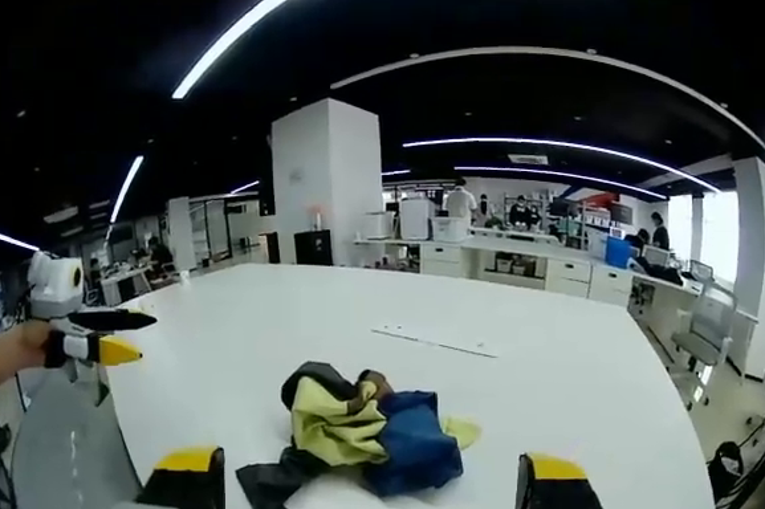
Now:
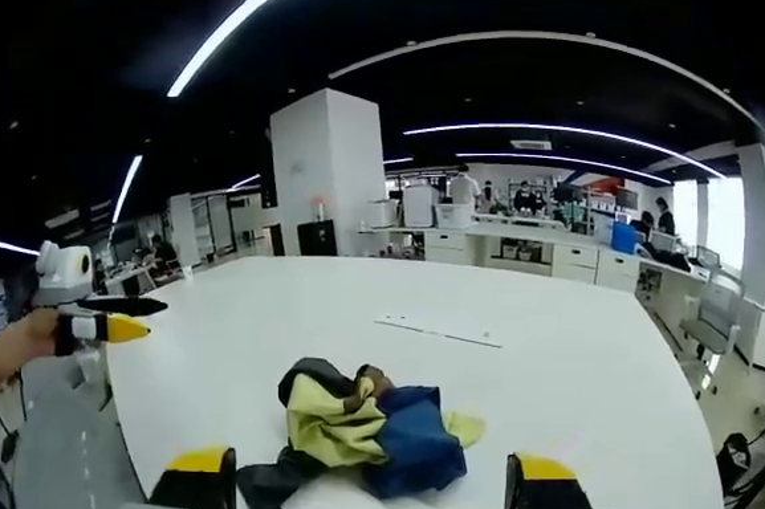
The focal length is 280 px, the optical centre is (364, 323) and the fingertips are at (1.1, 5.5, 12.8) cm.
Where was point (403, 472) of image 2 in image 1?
[402, 471]
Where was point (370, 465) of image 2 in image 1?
[371, 465]
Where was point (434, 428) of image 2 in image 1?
[432, 431]
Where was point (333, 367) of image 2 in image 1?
[335, 371]
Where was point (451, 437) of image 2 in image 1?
[450, 438]
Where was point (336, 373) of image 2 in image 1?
[338, 376]
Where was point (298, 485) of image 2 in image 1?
[301, 483]
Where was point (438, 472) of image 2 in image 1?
[434, 472]
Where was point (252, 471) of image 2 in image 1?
[256, 469]
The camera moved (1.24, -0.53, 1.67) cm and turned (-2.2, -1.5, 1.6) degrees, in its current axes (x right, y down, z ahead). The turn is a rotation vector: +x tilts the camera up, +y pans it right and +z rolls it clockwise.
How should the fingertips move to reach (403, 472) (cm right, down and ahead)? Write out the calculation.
Same point in image 1: (402, 471)
Lens distortion: large, but it mostly cancels out here
With the camera's turn undone = (402, 471) rotated by (2.2, 1.5, -1.6) degrees = (413, 457)
Shift in y = 457 − 472 = -15 px
Pixels from centre = 457 − 323 = 134 px
Depth = (focal length × move down − pixels from centre × move ahead) / shift = (280 × (-0.53) − 134 × 1.67) / (-15) = (-148.4 − 223.78) / (-15) = -372.18 / (-15) = 24.8 cm
Right of the camera ≈ 3.8 cm
Down from the camera ≈ 14.8 cm
Offset = (right, down, depth) − fingertips = (3.8, 14.8, 24.8) − (1.1, 5.5, 12.8) = (2.7, 9.3, 12.0) cm
Between the fingers? no
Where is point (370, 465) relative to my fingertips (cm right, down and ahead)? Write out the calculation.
Same point in image 1: (371, 465)
Lens distortion: small
With the camera's turn undone = (371, 465) rotated by (2.2, 1.5, -1.6) degrees = (382, 452)
Shift in y = 452 − 465 = -13 px
Pixels from centre = 452 − 323 = 129 px
Depth = (focal length × move down − pixels from centre × move ahead) / shift = (280 × (-0.53) − 129 × 1.67) / (-13) = (-148.4 − 215.43) / (-13) = -363.83 / (-13) = 28.0 cm
Right of the camera ≈ 0.6 cm
Down from the camera ≈ 15.8 cm
Offset = (right, down, depth) − fingertips = (0.6, 15.8, 28.0) − (1.1, 5.5, 12.8) = (-0.5, 10.3, 15.2) cm
Between the fingers? no
